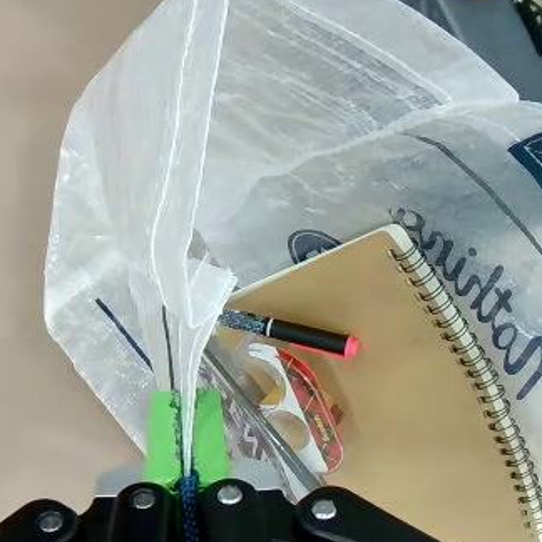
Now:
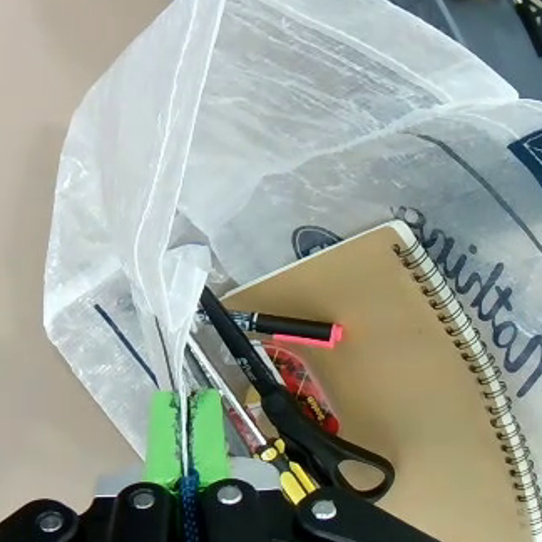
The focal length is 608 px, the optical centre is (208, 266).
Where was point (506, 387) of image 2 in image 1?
[504, 390]
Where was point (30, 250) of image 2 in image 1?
[29, 249]
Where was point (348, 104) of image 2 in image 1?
[347, 103]
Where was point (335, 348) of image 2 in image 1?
moved
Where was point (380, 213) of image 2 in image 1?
[379, 215]
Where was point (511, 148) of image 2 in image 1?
[511, 150]
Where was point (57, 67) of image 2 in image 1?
[56, 66]
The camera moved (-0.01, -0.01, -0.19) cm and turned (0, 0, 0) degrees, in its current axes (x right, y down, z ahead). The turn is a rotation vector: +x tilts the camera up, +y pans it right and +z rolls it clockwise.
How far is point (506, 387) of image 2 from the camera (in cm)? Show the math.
Match in image 1: (504, 390)
Lens distortion: too large to triangulate
Estimated depth ≈ 27.2 cm
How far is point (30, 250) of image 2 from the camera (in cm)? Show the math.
Match in image 1: (29, 249)
Lens distortion: small
With the camera's turn undone = (29, 249) rotated by (0, 0, 0) degrees = (29, 249)
Disparity in x = 29 − 30 = -1 px, too small to triangulate
Estimated depth ≈ 35.5 cm
